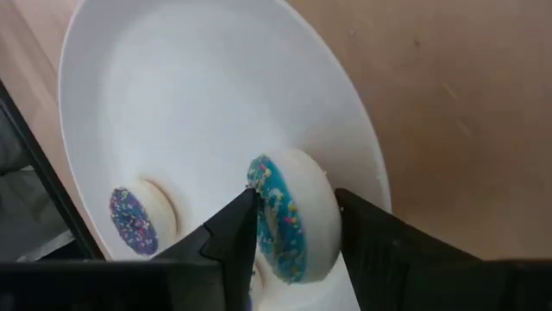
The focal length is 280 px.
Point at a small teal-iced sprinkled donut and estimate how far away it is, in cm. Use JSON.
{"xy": [299, 219], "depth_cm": 8.5}
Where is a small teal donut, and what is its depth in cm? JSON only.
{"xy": [280, 237], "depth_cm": 9.2}
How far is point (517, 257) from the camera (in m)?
0.092
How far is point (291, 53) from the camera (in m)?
0.103
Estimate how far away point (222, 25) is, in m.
0.112
